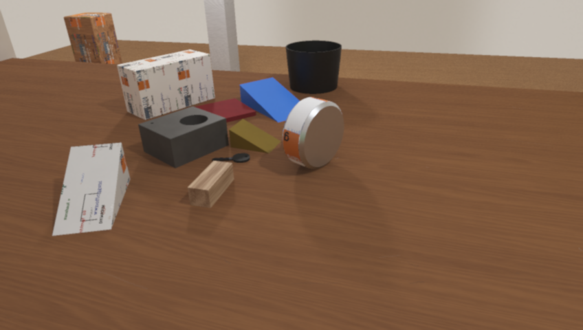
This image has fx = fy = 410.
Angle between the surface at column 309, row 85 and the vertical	5 degrees
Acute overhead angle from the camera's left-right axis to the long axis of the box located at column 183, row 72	46 degrees
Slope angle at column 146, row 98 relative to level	90 degrees
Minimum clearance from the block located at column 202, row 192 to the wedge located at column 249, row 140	7.8 centimetres
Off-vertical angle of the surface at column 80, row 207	64 degrees
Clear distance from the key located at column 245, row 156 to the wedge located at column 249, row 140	1.5 centimetres
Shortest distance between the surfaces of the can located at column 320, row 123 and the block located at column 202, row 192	6.3 centimetres
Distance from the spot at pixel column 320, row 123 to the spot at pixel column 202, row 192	15.8 centimetres
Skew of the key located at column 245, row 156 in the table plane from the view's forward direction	85 degrees
